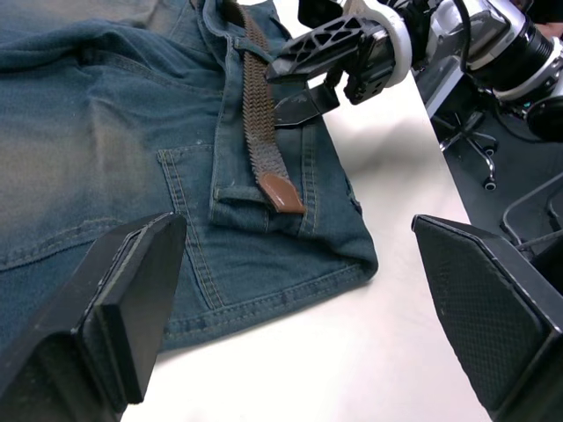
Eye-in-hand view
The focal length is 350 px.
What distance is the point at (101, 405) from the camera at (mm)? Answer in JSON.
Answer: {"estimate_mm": 64}
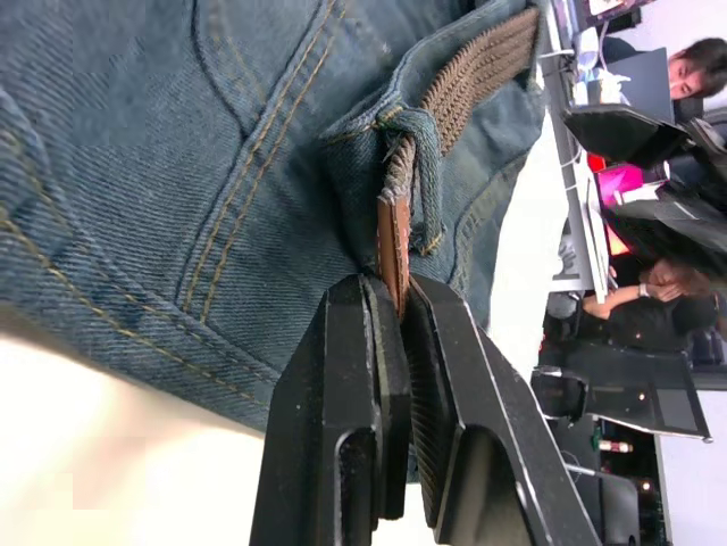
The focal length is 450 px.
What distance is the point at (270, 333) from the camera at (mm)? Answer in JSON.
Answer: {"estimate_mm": 122}
